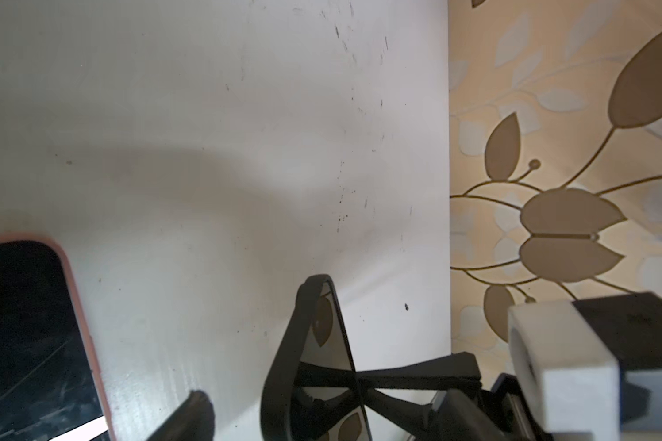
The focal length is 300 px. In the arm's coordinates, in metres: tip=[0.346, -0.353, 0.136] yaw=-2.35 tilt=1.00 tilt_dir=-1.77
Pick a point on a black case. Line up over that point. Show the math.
Black case: pixel (279, 416)
Going straight down, the gripper lands at: (296, 399)
Gap right in the image: about -0.010 m
Gap up in the image: about 0.000 m
Image right, in the arm's axes = (cos(yaw), sin(yaw)) = (cos(-2.35), sin(-2.35)) = (-0.703, -0.711)
Image up, in the arm's axes = (-sin(yaw), cos(yaw)) = (0.711, -0.703)
Move = gap right * image right + gap up * image up = -0.010 * (-0.703, -0.711) + 0.000 * (0.711, -0.703) = (0.007, 0.007) m
Goal = tip + move = (0.346, -0.353) + (0.007, 0.007) = (0.353, -0.346) m
Length of the move = sqrt(0.007^2 + 0.007^2) = 0.010 m
Lined up already (within 0.02 m)? 0.010 < 0.02, so yes
